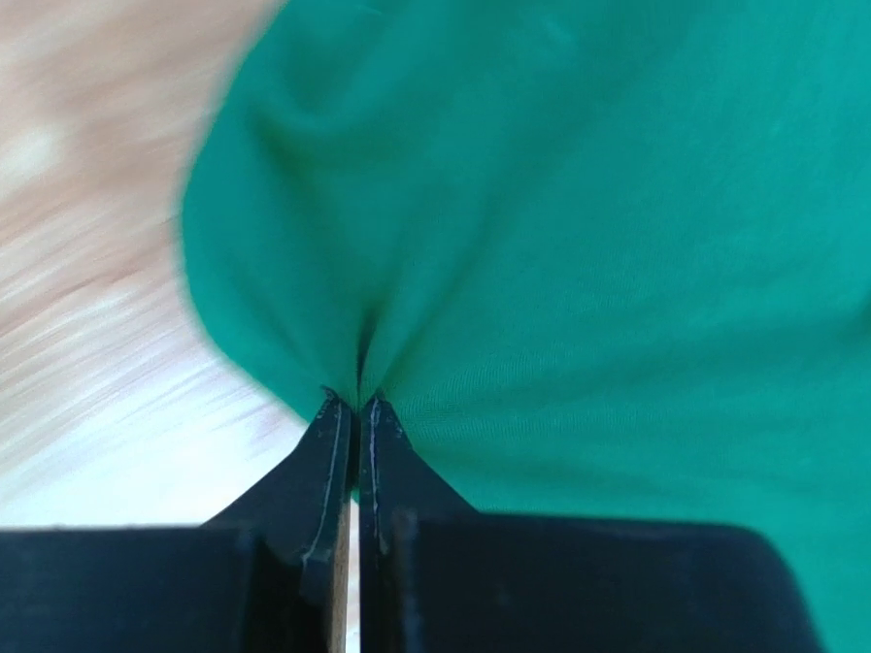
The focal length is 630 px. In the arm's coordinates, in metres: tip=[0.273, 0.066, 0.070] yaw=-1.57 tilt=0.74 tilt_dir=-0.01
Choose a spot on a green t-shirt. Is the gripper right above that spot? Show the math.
Green t-shirt: at (645, 260)
Where the gripper would land: (352, 370)
Offset right in the picture: about 0.097 m
Offset up in the picture: about 0.036 m
Picture right, in the arm's axes = (cos(yaw), sin(yaw)) = (cos(-1.57), sin(-1.57)) = (0.001, -1.000)
Picture up, in the arm's axes = (-sin(yaw), cos(yaw)) = (1.000, 0.001)
Move = offset right * picture right + offset up * picture up = 0.097 * (0.001, -1.000) + 0.036 * (1.000, 0.001) = (0.036, -0.097) m
New position = tip + move = (0.273, 0.066) + (0.036, -0.097) = (0.309, -0.031) m
Length of the move = sqrt(0.036^2 + (-0.097)^2) = 0.103 m
Lined up (within 0.02 m)? 0.103 >= 0.02, so no
